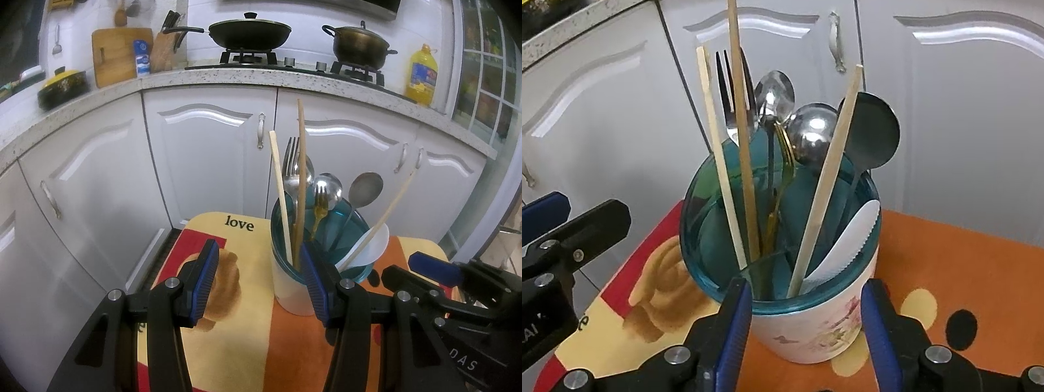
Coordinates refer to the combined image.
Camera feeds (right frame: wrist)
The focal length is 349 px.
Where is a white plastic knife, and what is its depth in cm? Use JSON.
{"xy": [843, 246], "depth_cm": 16.0}
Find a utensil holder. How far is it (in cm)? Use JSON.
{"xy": [798, 308], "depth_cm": 16.6}
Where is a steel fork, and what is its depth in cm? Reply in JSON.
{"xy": [732, 125], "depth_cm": 22.1}
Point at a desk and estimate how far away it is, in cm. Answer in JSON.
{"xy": [995, 308], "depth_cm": 25.2}
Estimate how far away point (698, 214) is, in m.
0.217
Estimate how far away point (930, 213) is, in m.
0.695
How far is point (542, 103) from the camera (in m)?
0.483
